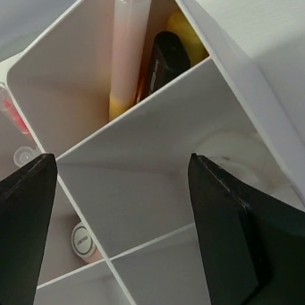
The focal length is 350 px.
Operator: Guess how far the organiser box @ [65, 91] is from the lens. In millimeters, please.
Robot: Its depth is about 199 mm.
Operator: Relative to my gripper, is the organiser box @ [65, 91] on the left or the right?
Robot: My answer: left.
